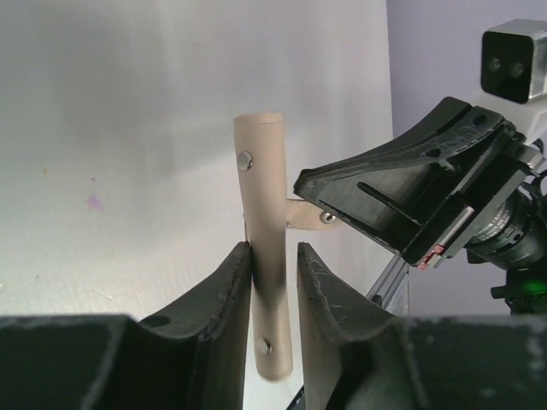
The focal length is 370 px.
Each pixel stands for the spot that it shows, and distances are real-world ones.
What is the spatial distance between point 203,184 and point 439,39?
1.851ft

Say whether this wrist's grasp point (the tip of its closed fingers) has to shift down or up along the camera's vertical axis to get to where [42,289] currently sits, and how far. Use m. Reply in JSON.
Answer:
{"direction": "down", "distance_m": 0.021}

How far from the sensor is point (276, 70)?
0.335 meters

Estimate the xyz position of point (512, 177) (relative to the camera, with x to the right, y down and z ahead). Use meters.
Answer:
(0.138, -0.016, 0.208)

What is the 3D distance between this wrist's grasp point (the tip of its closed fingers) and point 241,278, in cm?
4.6

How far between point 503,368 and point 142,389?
35 millimetres

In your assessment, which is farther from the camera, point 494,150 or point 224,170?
point 224,170

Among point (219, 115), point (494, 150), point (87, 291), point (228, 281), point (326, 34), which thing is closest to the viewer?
point (228, 281)

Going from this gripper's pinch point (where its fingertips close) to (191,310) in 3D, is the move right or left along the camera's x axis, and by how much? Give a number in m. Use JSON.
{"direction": "left", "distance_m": 0.018}

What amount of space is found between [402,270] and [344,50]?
46.6cm

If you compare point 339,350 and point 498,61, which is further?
point 498,61

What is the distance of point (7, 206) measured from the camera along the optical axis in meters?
0.160

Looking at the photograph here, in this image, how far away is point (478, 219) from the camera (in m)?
0.217

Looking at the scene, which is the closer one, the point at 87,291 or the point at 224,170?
the point at 87,291

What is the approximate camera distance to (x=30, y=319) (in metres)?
0.035

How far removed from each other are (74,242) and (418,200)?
19.8cm

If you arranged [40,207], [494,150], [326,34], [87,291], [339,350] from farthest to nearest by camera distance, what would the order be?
1. [326,34]
2. [494,150]
3. [87,291]
4. [40,207]
5. [339,350]

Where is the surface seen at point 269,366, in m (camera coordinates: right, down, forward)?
(-0.002, 0.066, 0.150)

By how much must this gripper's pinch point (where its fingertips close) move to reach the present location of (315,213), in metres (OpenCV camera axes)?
(0.025, -0.013, 0.073)

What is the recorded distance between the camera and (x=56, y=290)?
17.8 cm

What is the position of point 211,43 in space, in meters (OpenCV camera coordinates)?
(-0.044, -0.116, 0.264)

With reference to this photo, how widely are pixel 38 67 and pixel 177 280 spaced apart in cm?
14.3

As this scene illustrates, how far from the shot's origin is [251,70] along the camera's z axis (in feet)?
0.996

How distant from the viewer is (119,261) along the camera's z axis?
0.678 ft

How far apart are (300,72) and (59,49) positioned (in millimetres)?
244

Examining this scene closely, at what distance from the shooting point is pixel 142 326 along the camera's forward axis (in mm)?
39

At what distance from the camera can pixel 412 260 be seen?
0.226 metres
